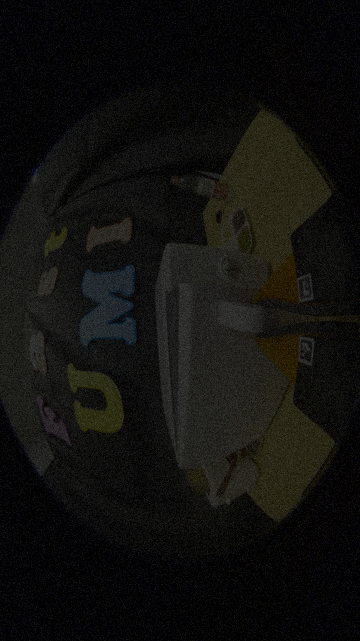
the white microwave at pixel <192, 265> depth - 10 inches
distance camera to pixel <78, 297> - 24 inches
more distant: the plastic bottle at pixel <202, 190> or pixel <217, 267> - The plastic bottle at pixel <202, 190>
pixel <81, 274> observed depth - 25 inches
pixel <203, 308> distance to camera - 5 inches
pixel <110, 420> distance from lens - 22 inches
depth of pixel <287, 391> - 10 inches
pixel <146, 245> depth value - 28 inches
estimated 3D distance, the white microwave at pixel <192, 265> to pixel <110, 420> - 29 inches
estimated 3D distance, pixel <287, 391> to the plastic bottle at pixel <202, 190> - 24 inches
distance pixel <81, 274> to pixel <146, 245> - 16 inches
